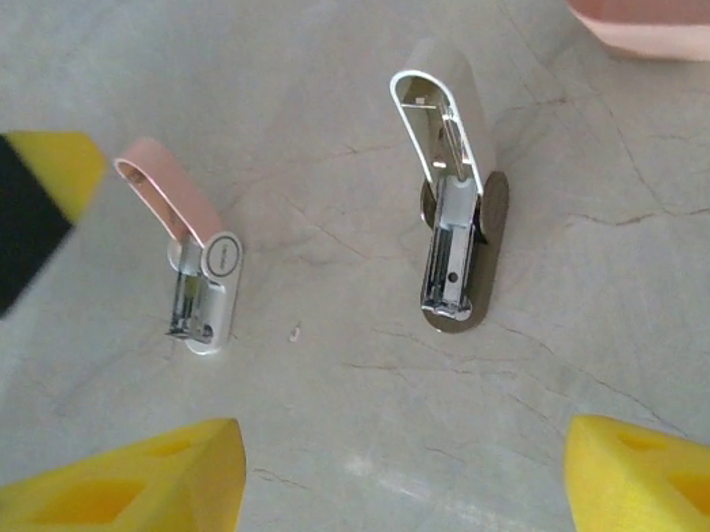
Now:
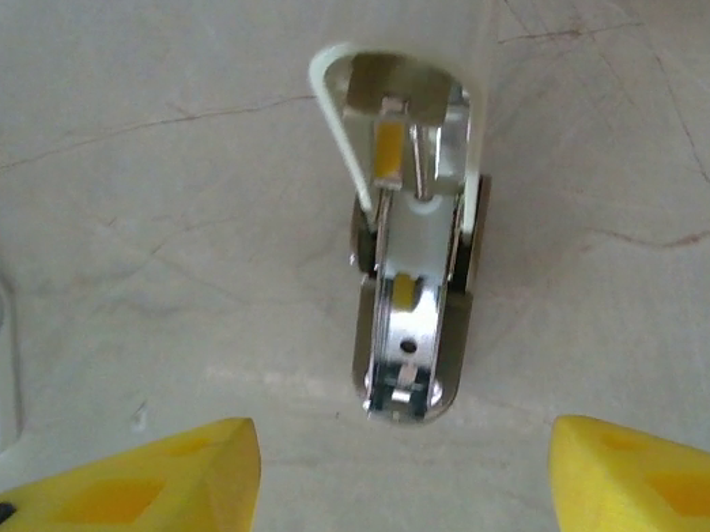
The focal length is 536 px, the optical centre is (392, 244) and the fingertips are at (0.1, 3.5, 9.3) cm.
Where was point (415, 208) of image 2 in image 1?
[457, 185]
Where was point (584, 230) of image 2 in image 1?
[567, 214]
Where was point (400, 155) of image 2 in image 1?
[442, 146]
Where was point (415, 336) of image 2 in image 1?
[457, 270]
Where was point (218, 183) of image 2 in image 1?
[363, 187]
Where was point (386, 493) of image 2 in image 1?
[435, 394]
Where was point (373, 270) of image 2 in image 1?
[434, 225]
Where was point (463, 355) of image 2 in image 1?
[490, 294]
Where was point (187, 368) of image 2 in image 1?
[327, 299]
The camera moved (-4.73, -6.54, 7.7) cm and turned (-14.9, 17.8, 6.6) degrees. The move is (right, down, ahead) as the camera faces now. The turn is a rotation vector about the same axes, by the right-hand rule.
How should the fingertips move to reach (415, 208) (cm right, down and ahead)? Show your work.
Match in image 1: (457, 185)
Lens distortion: small
Corrected for the turn = (457, 185) rotated by (14.9, -17.8, -6.6) degrees = (270, 36)
Parallax in y = 36 - 208 = -172 px
Pixels from centre = 36 - 244 = -208 px
Depth = (focal length · move down - pixels from centre · move ahead) / parallax = (536 · (-6.54) - (-208) · 7.7) / (-172) = (-3505.44 - (-1601.6)) / (-172) = -1903.84 / (-172) = 11.1 cm
Right of the camera = (x - centre x) · depth / focal length = (415 - 392) · 11.1 / 536 = 0.5 cm
Down from the camera = (y - centre y) · depth / focal length = (208 - 244) · 11.1 / 536 = -0.7 cm
Offset = (right, down, depth) - fingertips = (0.5, -0.7, 11.1) - (0.1, 3.5, 9.3) = (0.4, -4.2, 1.8) cm
Between the fingers? no
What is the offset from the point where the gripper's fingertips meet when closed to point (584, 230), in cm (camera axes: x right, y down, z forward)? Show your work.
Match in image 1: (567, 214)
Lens distortion: small
Corrected for the turn = (567, 214) rotated by (14.9, -17.8, -6.6) degrees = (386, 62)
Parallax in x = 386 - 584 = -198 px
Pixels from centre = 386 - 392 = -6 px
Depth = (focal length · move right - pixels from centre · move ahead) / parallax = (536 · (-4.73) - (-6) · 7.7) / (-198) = (-2535.28 - (-46.2)) / (-198) = -2489.08 / (-198) = 12.6 cm
Right of the camera = (x - centre x) · depth / focal length = (584 - 392) · 12.6 / 536 = 4.5 cm
Down from the camera = (y - centre y) · depth / focal length = (230 - 244) · 12.6 / 536 = -0.3 cm
Offset = (right, down, depth) - fingertips = (4.5, -0.3, 12.6) - (0.1, 3.5, 9.3) = (4.4, -3.8, 3.3) cm
Between the fingers? no
